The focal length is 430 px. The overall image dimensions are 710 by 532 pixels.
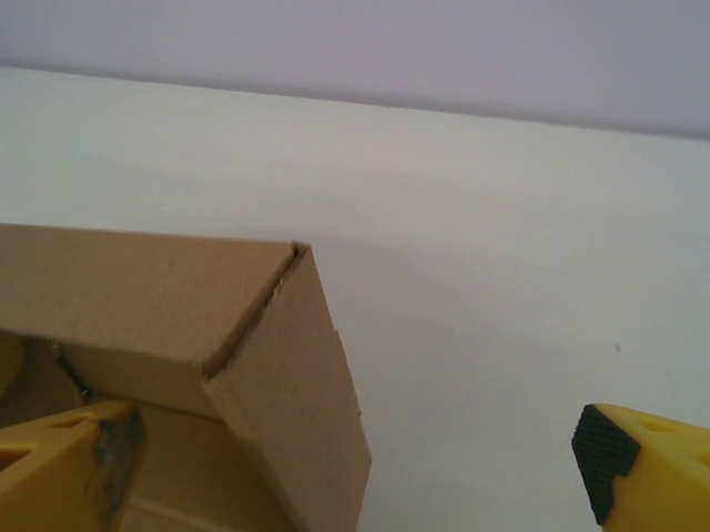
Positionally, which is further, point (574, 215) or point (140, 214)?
point (140, 214)

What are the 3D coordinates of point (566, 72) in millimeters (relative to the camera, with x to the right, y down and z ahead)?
(190, -175, 390)

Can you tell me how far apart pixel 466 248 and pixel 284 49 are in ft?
0.976

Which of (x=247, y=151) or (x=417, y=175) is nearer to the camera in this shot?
(x=417, y=175)

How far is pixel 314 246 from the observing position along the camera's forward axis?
1.116 ft

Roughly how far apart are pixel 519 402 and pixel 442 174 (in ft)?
0.689

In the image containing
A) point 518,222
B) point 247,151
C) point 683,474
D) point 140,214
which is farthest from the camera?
point 247,151

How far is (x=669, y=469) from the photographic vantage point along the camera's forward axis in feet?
0.221

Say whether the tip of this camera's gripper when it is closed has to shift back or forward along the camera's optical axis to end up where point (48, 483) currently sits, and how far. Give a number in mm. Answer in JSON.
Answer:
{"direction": "back", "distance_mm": 26}

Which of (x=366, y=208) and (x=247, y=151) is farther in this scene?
(x=247, y=151)

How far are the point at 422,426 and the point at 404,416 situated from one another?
11 mm

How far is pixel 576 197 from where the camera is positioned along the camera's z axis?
0.355 meters

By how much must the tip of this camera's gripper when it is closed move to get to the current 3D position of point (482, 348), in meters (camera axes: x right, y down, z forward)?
(0.078, 0.017, 0.182)

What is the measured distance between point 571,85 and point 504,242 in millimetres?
185

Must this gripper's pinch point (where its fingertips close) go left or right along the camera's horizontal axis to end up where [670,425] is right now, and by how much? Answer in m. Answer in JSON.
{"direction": "right", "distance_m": 0.057}

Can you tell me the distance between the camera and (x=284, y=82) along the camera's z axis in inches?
19.11

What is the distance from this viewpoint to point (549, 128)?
418 mm

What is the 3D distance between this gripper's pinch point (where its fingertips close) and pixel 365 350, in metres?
0.187

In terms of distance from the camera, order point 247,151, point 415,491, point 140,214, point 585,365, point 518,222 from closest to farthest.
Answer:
point 415,491 → point 585,365 → point 518,222 → point 140,214 → point 247,151

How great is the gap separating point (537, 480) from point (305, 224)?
23.9 cm

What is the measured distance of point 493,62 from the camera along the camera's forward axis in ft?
1.324

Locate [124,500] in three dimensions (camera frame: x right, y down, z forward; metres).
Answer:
(-0.048, 0.049, 0.089)

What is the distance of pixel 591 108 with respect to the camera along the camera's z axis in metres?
0.407

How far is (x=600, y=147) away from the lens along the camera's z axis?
395 millimetres

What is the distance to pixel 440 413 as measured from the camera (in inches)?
9.86

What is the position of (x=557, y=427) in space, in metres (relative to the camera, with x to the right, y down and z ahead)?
(0.112, 0.091, 0.241)

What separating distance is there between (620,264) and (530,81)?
200 millimetres
